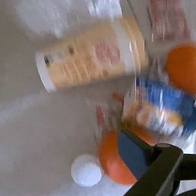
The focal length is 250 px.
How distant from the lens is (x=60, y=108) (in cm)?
34.7

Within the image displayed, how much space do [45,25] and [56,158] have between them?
180mm

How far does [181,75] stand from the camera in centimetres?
32.4

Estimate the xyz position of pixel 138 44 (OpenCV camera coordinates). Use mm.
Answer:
(50, -63, 296)

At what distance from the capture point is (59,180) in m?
0.331

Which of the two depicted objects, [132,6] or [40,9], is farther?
[132,6]

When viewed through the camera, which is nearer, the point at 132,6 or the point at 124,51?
the point at 124,51

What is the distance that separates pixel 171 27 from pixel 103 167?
23.2cm

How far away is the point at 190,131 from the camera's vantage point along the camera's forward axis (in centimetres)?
31.2

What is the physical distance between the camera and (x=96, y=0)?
12.54 inches

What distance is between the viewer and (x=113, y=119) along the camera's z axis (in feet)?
1.123

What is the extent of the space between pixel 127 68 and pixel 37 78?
128mm

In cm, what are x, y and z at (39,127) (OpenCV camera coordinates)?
(-8.0, 4.2, 34.1)

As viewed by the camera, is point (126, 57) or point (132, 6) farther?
point (132, 6)

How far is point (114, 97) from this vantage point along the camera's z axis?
34.9 cm

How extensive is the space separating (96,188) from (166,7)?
29.3cm

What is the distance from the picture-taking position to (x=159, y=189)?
7.0cm

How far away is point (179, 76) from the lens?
326 millimetres

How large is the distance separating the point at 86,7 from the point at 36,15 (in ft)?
0.218

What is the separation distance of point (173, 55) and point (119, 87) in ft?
0.288

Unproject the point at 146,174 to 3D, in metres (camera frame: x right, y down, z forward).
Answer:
(0.016, 0.025, 0.078)
